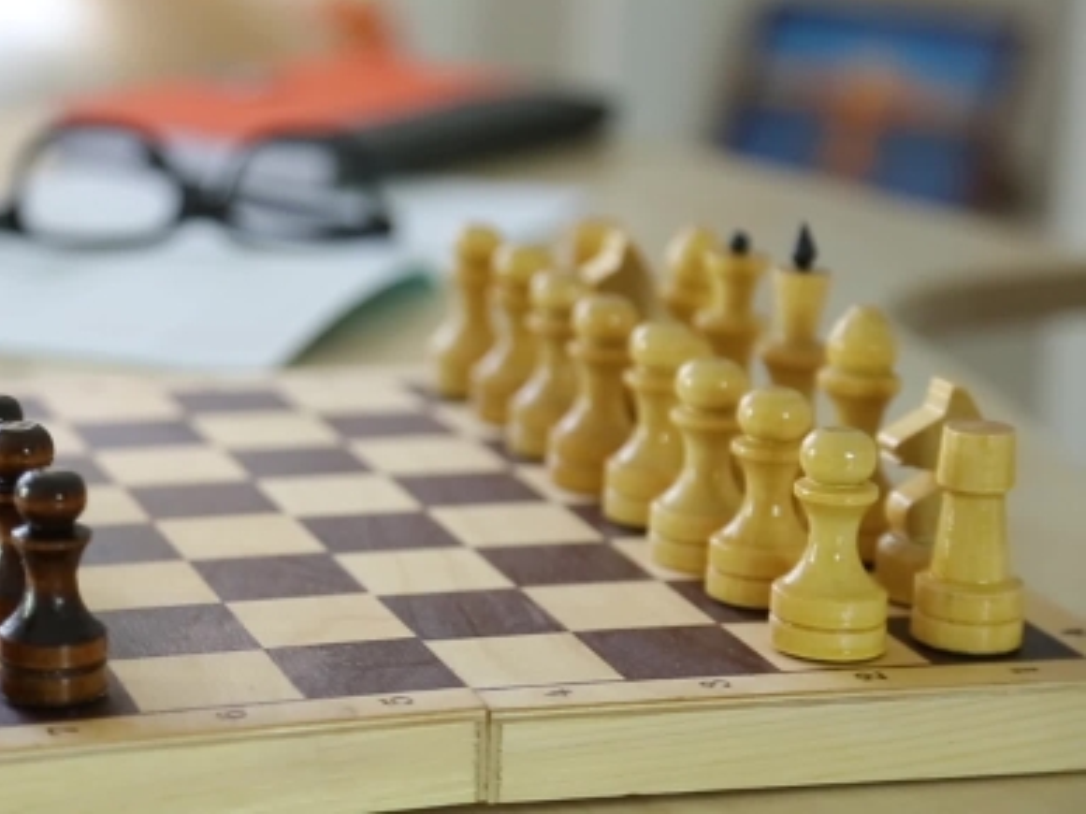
How long is the white pawn at x=832, y=559, measured along its longest visible side, in millimetres? Use a full sentence. -> Measured end to end, the white pawn at x=832, y=559 is approximately 49 mm.
What is the real-world size of the eyeglasses lens at x=96, y=189 at its longest, in millimetres? Use a full sentence. -> The true length of the eyeglasses lens at x=96, y=189, not its pixel size, is 54 mm.
Please tell me the depth of the white pawn at x=832, y=559 as seen from the camera. Use millimetres. Use a full sentence. -> The distance between the lens and the white pawn at x=832, y=559 is 731 mm.
